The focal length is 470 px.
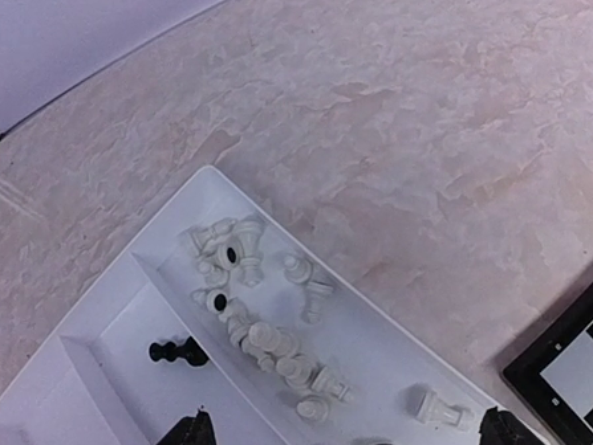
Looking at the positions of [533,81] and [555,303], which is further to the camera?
[533,81]

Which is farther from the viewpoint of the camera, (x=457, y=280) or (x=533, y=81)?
(x=533, y=81)

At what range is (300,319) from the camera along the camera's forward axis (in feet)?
0.897

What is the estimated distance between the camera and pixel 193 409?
27.0cm

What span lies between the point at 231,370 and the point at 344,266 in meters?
0.091

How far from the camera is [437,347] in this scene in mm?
241

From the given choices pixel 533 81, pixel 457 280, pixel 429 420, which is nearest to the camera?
pixel 429 420

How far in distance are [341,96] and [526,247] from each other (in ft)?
0.577

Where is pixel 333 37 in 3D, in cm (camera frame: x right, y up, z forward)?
(3.0, 15.7, 37.6)

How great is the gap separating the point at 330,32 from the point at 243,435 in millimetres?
319

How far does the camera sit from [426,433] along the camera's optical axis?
0.724 ft

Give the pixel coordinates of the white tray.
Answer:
[61, 420]

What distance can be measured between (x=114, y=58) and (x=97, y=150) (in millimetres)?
166

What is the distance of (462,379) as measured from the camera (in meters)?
0.222

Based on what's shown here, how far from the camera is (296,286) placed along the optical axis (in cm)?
28.4

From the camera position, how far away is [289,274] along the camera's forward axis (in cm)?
28.6

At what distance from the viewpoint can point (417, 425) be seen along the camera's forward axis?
0.224 m

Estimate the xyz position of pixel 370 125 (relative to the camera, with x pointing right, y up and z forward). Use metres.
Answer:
(0.052, 0.068, 0.322)
